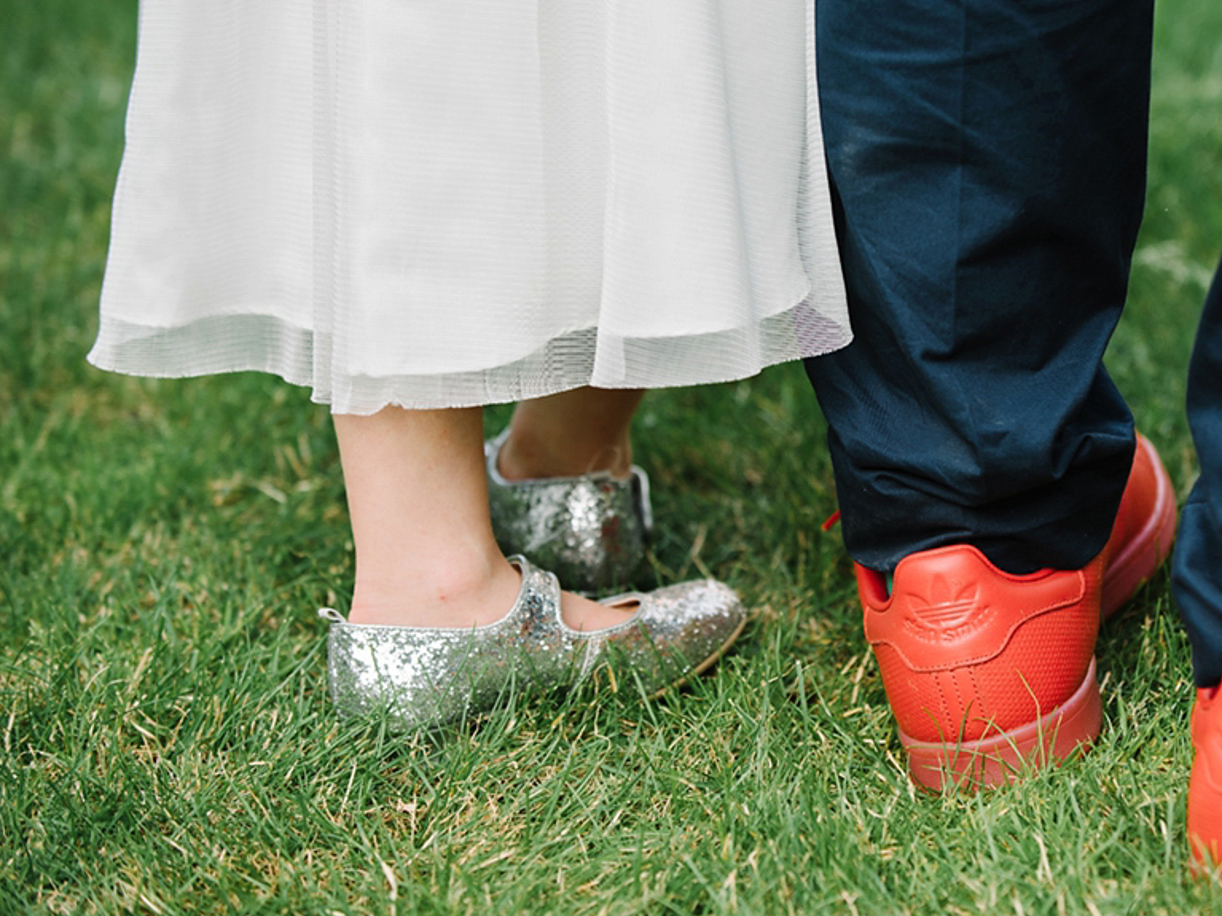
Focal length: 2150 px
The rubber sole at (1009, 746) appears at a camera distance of thirty-six inches.
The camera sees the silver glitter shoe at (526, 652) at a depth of thirty-eight inches.
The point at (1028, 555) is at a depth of thirty-six inches.
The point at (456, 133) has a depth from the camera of thirty-four inches.
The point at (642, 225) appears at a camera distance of thirty-four inches.
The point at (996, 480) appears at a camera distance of thirty-five inches.
